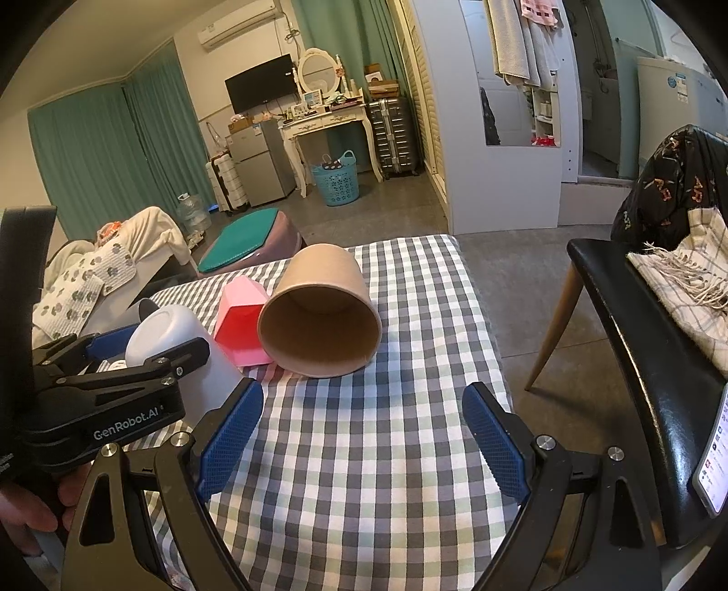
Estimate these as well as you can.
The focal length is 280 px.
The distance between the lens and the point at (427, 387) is 19.1cm.
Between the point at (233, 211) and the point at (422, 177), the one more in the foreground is the point at (422, 177).
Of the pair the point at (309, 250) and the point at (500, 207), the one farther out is the point at (500, 207).
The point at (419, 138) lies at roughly 204.3cm from the camera.
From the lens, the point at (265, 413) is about 20.4cm away.
